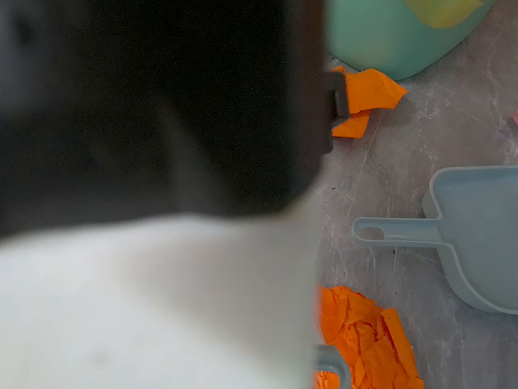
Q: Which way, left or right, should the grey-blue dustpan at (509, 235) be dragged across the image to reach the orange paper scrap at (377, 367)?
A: Left
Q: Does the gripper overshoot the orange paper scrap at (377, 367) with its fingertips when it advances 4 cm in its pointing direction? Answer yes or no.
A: No
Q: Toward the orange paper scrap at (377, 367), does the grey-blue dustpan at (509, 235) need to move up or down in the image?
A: Down
